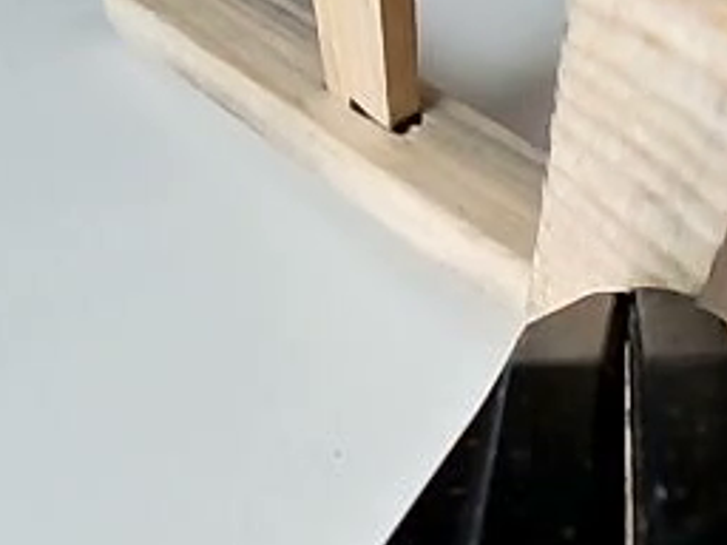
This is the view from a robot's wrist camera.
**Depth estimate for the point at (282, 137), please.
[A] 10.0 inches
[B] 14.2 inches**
A

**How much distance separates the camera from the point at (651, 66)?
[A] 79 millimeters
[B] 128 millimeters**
A

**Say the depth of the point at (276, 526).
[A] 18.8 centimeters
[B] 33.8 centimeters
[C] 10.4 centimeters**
A

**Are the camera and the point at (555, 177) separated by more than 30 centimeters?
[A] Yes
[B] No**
B

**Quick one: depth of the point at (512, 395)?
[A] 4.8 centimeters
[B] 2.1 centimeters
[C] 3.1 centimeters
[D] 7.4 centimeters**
D

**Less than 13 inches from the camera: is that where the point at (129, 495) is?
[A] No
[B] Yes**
B

